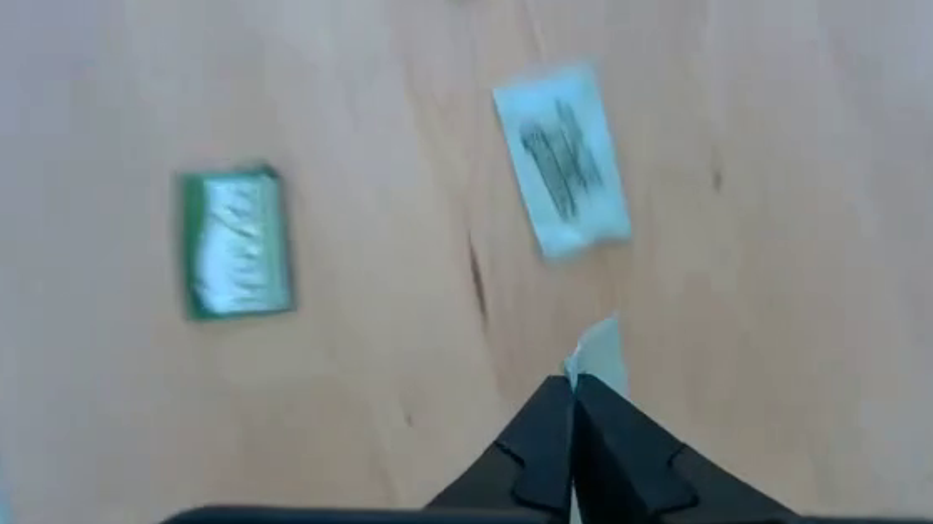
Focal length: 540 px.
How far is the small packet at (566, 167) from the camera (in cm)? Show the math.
True size ≈ 6.0 cm
Edge pixels: (542, 80), (588, 244)
Size in the image = √((588 − 542)² + (244 − 80)²) = 170 px
Distance from the camera = focal length × true size / size in the image = 540 × 6.0 / 170 = 19.1 cm
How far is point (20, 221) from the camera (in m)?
0.198
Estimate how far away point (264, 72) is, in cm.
19.5
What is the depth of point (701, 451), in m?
0.187
